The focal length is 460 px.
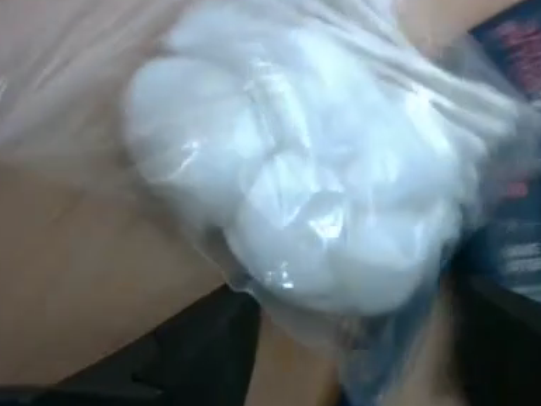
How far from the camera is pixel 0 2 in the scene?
86 mm

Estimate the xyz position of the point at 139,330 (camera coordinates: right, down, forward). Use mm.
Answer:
(-27, 27, 97)

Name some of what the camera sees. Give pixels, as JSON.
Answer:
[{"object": "clear crinkly packet", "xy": [287, 180]}]

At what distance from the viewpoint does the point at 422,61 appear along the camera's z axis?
107 mm

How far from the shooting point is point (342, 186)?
0.304 feet

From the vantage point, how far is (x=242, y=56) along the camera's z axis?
0.307ft

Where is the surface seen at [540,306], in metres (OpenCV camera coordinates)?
(0.051, 0.020, 0.080)

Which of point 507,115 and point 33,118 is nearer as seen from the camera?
point 33,118

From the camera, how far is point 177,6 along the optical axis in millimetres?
99

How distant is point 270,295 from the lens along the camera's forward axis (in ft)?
0.323

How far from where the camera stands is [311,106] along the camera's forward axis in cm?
9.4

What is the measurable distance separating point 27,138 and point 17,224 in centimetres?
1.6

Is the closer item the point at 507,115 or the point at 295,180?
the point at 295,180

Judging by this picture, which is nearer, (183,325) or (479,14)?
(183,325)

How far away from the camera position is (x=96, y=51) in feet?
0.304

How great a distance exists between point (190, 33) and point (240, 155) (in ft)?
0.092

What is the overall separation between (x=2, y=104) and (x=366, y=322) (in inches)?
3.41

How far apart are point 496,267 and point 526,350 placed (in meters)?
0.056
